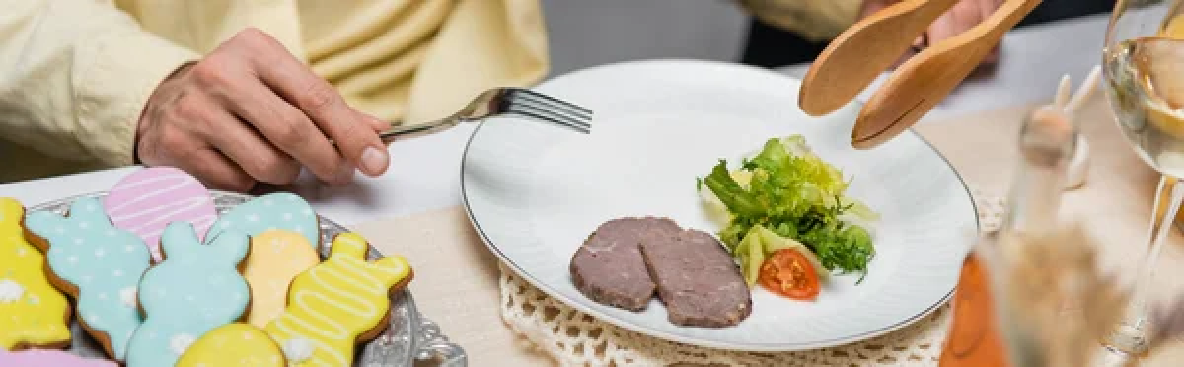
Do you know how wide the frisee lettuce is?
Roughly 2.8 inches
What's the pink iced cookie seen at (158, 204)'s width?
Roughly 2.1 inches
What's the physical length of the round dinner plate seen at (664, 172)?
Roughly 11.4 inches
Pick the farther one: the round dinner plate seen at (664, 172) or the blue polka dot cookie seen at (271, 218).
The round dinner plate
